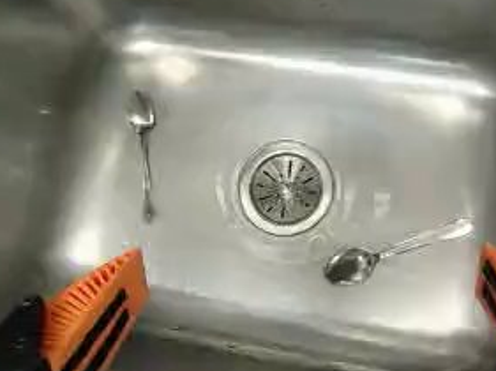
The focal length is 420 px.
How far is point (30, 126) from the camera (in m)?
0.43
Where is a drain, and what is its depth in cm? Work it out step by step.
Pixel: (285, 177)
Edge pixels: (239, 189), (332, 189)
Apparent span = 332 - 239 = 93 px
Real span ≈ 10.7 cm
Distance = focal length × real span / apparent span = 420 × 10.7 / 93 = 48.3 cm
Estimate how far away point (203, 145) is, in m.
0.50
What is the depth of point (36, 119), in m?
0.44
